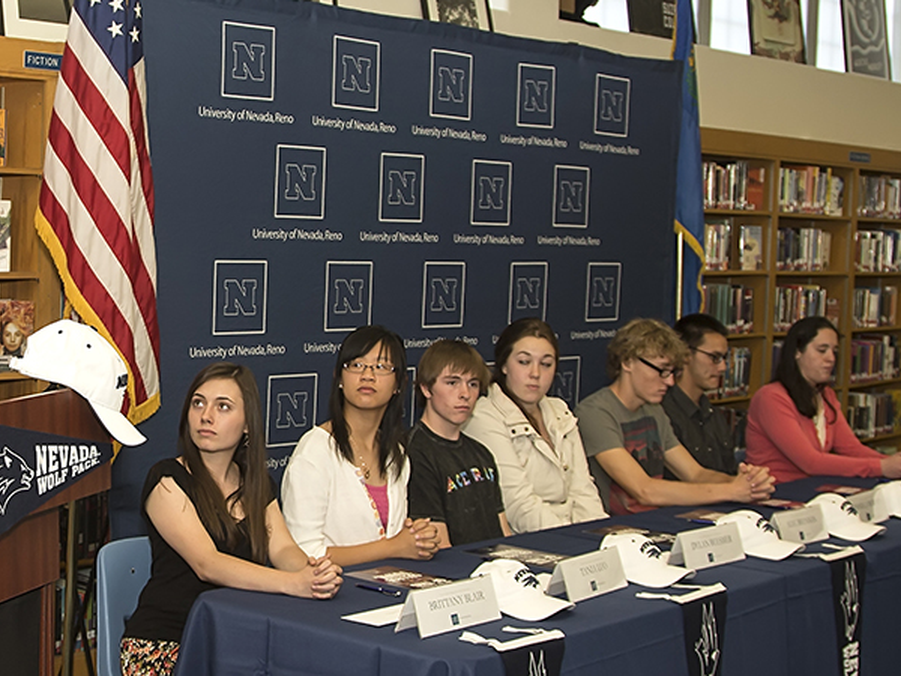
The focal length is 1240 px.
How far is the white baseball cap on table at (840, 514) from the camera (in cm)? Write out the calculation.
Edges: (814, 497), (869, 539)
True size: about 18.3 cm
Size in pixels = sqrt((869 - 814)^2 + (539 - 497)^2) = 69 px
Distance = focal length * true size / size in pixels = 1240 * 18.3 / 69 = 328.9 cm
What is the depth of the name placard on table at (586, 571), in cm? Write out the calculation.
Edges: (546, 591), (624, 569)
True size: about 16.6 cm
Size in pixels = sqrt((624 - 546)^2 + (591 - 569)^2) = 81 px
Distance = focal length * true size / size in pixels = 1240 * 16.6 / 81 = 254.1 cm
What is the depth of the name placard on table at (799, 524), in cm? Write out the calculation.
Edges: (769, 522), (824, 522)
True size: about 14.1 cm
Size in pixels = 824 - 769 = 55 px
Distance = focal length * true size / size in pixels = 1240 * 14.1 / 55 = 317.9 cm
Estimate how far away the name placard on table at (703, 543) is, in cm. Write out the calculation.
Edges: (670, 559), (742, 543)
True size: about 17.2 cm
Size in pixels = sqrt((742 - 670)^2 + (559 - 543)^2) = 74 px
Distance = focal length * true size / size in pixels = 1240 * 17.2 / 74 = 288.2 cm
